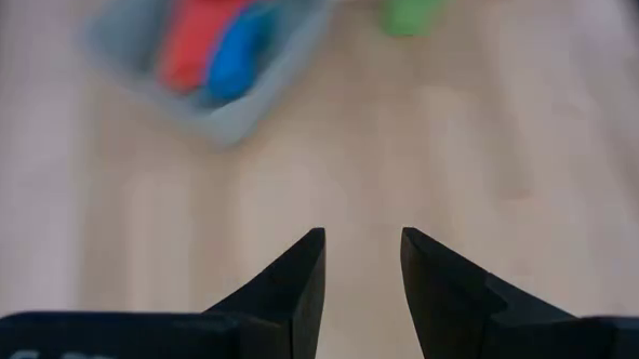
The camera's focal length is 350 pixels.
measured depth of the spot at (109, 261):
30.6 cm
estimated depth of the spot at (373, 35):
38.0 cm
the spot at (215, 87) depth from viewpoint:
29.4 cm
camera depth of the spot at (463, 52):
37.7 cm
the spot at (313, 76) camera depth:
36.3 cm
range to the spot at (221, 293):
30.0 cm
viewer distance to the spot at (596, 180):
34.0 cm
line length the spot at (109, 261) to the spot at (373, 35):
33.9 cm
